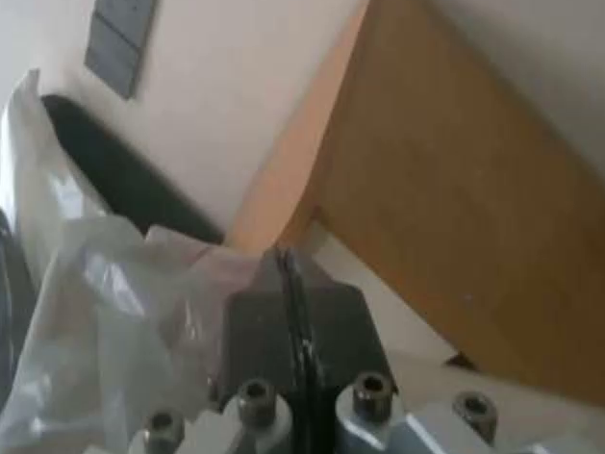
Q1. Is it the spot at column 435, row 304 or the spot at column 2, row 280 that's closer to the camera?
A1. The spot at column 435, row 304.

Q2. Can you tell if the spot at column 522, row 254 is closer to the camera than the spot at column 156, row 71? Return a boolean.
A2. True

Q3. Please report the distance between the lens and the spot at column 29, row 39. Give it in centimetres.
A3. 77.3 cm.

Q4. The spot at column 372, row 126 vs the spot at column 212, row 38, which is nearer the lens?
A4. The spot at column 372, row 126.

Q5. What's the length of the vector from the spot at column 156, row 71 to the spot at column 522, row 254, in centimetres?
A5. 56.5 cm.

Q6. How far would I have to move to get from the spot at column 29, row 39 to the spot at column 435, row 304 in a straight line, in centimetres?
A6. 75.8 cm.

